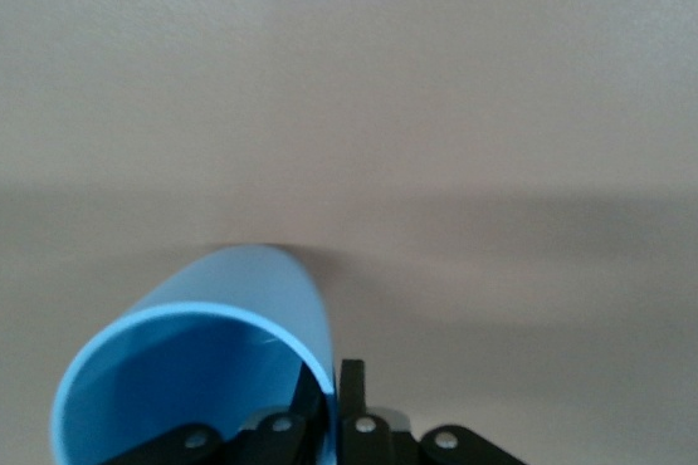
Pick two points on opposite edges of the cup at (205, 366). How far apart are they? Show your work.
True size ≈ 7.0 cm
Edges: (79, 352), (334, 381)
Size in pixels = √((334 - 79)² + (381 - 352)²) = 257 px
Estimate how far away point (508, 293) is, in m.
0.233
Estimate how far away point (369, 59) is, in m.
0.208
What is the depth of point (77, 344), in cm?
24.4
